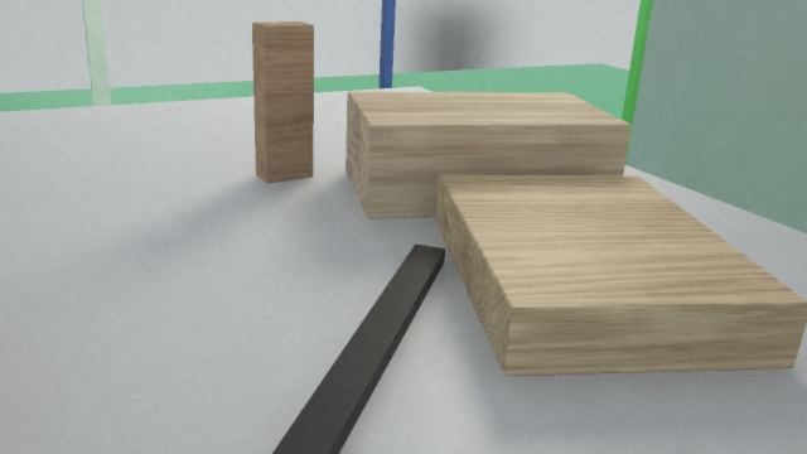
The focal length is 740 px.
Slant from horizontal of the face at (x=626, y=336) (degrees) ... 90
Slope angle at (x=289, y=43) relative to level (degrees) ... 90
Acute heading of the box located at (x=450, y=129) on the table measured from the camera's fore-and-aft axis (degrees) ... 77
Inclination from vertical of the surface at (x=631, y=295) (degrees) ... 90
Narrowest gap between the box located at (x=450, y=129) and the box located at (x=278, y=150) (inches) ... 1
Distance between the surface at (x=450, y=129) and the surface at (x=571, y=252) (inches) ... 5
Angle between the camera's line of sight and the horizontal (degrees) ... 22
